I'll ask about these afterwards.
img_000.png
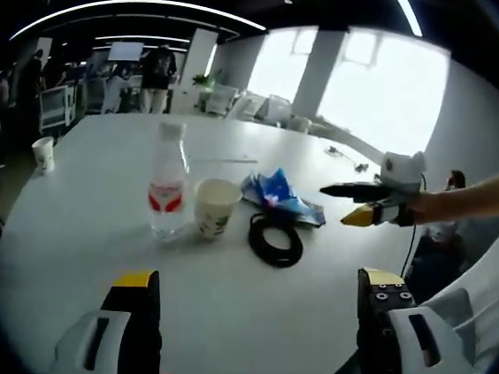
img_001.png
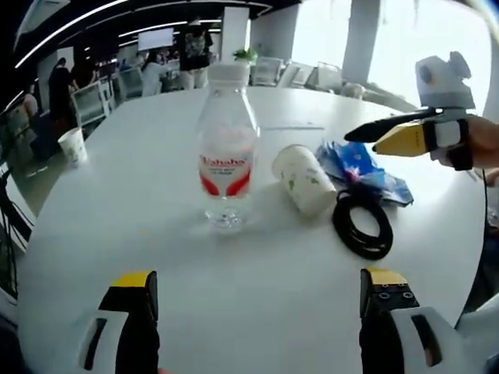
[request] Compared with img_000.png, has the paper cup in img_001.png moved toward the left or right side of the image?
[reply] Right
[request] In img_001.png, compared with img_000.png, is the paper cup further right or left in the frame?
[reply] Right
